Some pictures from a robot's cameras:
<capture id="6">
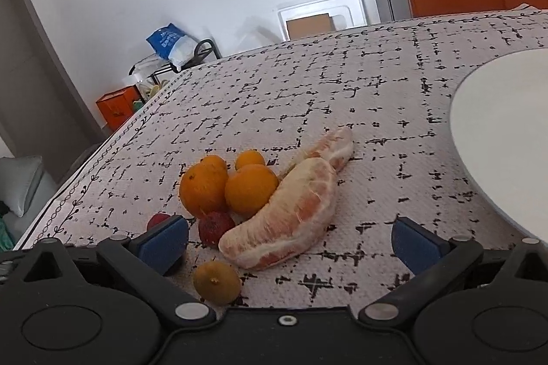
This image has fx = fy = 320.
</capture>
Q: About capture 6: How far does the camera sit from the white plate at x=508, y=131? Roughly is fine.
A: Approx. 18 centimeters.
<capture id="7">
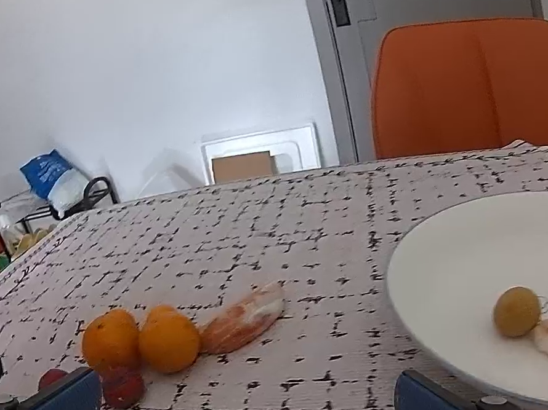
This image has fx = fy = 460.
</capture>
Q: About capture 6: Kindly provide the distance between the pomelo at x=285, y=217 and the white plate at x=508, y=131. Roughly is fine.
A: Approx. 16 centimeters.
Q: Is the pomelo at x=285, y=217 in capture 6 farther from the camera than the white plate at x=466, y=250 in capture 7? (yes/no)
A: No.
